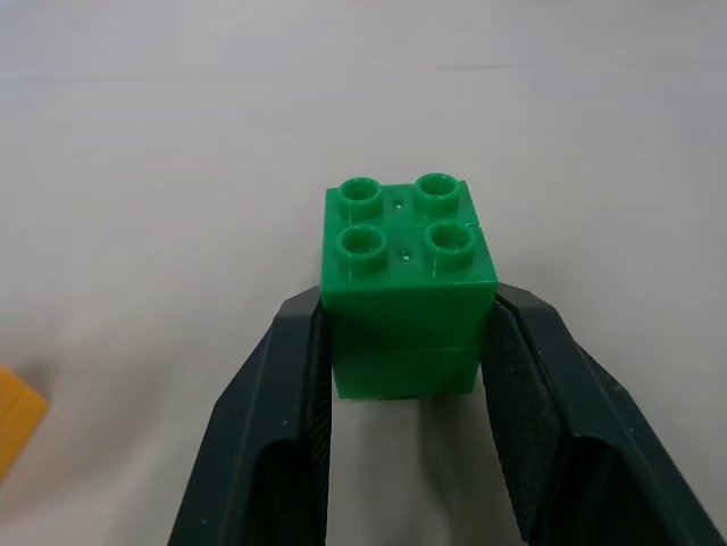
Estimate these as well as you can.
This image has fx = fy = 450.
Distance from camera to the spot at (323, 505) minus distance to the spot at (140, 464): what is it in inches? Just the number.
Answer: -1.2
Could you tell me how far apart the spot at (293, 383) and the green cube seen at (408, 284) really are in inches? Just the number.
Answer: 1.1
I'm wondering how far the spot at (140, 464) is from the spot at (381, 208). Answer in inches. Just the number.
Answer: 3.0
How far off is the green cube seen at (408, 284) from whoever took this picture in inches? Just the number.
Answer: 3.1
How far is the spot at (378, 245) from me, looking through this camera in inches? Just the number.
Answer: 3.3
